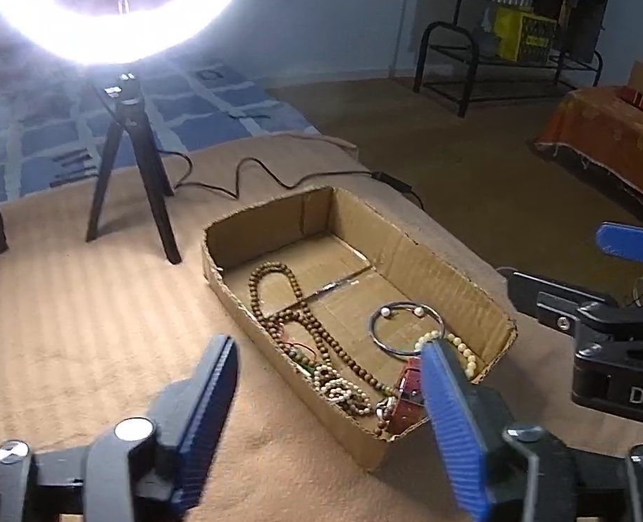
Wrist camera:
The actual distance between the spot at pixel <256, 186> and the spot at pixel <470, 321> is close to 0.338 meters.
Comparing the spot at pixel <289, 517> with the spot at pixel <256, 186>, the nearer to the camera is the spot at pixel <289, 517>.
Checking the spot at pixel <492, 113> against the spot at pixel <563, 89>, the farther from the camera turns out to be the spot at pixel <563, 89>.
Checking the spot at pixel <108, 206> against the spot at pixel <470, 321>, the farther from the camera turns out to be the spot at pixel <108, 206>.
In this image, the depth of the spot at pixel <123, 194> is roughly 0.538 meters.
